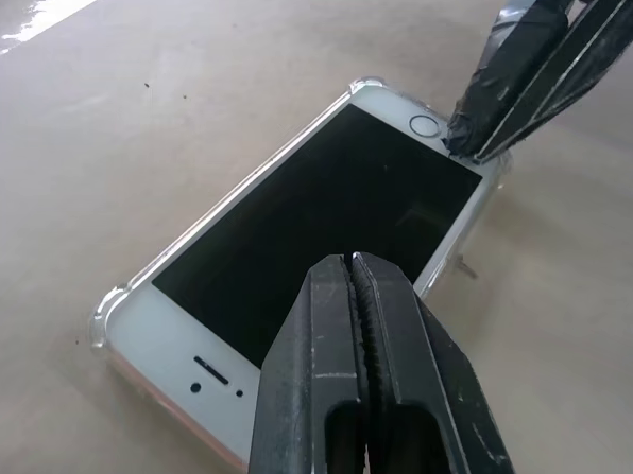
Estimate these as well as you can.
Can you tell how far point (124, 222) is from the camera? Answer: 0.125 m
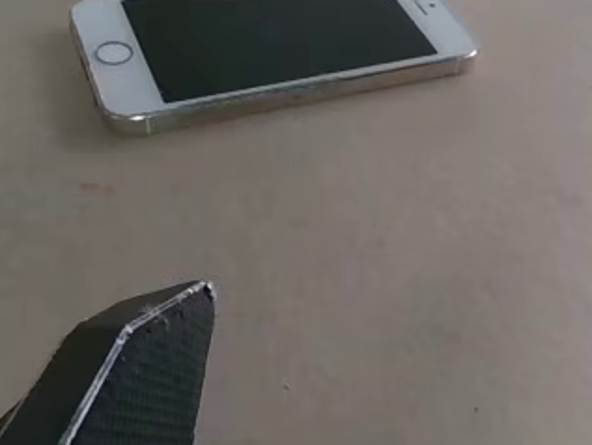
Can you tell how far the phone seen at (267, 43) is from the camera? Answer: 0.225 m
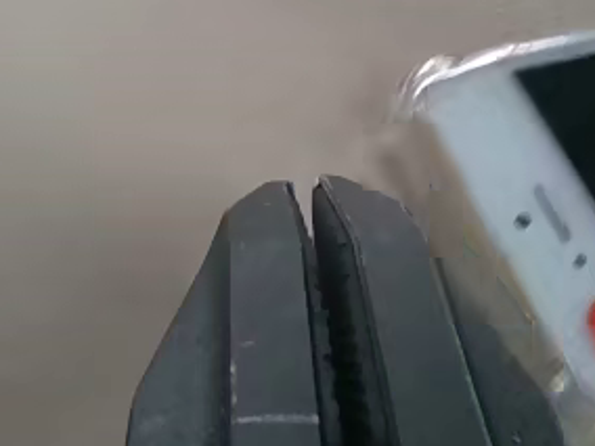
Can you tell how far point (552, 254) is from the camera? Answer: 0.124 m
